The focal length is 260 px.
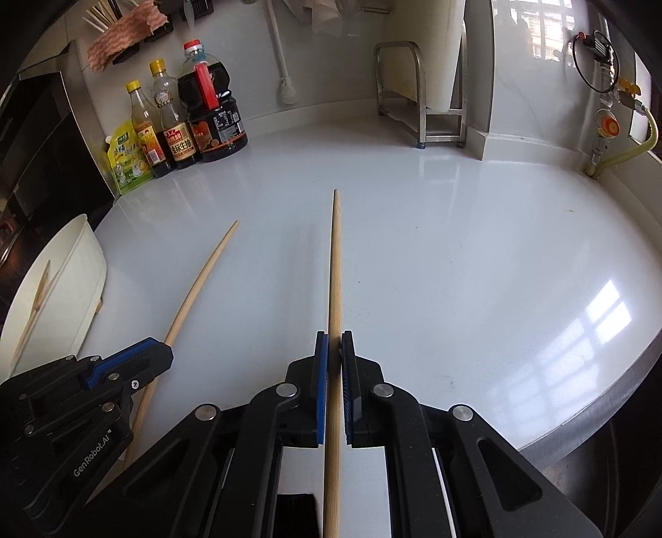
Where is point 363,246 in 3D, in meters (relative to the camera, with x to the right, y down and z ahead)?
(0.026, -0.030, 0.209)

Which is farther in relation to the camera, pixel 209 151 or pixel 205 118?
pixel 209 151

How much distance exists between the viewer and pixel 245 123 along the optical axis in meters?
0.445

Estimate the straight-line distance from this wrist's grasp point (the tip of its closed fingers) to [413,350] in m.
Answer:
0.052

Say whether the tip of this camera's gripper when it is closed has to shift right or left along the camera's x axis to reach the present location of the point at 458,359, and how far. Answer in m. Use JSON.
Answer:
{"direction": "right", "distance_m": 0.076}

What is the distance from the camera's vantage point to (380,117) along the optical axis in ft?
1.431

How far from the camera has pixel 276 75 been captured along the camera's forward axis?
0.380m

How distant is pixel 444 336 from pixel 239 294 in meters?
0.154

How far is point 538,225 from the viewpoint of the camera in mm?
199

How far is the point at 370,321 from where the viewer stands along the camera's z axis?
16.5 centimetres

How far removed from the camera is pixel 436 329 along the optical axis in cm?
15.4

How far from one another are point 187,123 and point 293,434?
546 mm

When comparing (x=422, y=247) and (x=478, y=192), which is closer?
(x=422, y=247)

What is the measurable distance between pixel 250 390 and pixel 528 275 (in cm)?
22.8

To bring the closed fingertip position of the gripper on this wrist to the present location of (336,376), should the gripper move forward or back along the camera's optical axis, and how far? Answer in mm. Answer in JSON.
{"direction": "back", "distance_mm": 21}

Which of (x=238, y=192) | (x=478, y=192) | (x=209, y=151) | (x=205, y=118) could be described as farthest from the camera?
(x=209, y=151)

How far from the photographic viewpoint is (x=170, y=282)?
8.52 inches

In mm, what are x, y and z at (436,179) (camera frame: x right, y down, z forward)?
(122, -120, 262)

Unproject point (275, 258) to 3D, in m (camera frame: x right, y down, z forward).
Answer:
(-0.049, -0.021, 0.214)

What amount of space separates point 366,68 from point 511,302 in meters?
0.507

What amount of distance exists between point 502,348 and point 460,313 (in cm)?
4.0

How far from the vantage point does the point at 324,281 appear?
0.190 meters

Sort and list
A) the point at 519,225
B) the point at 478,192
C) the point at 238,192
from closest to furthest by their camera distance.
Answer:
the point at 519,225 → the point at 478,192 → the point at 238,192

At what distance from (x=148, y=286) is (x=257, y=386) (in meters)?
0.176

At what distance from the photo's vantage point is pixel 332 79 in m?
0.398

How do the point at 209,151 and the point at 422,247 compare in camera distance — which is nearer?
the point at 422,247

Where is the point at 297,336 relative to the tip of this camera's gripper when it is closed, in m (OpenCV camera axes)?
(-0.024, -0.001, 0.036)
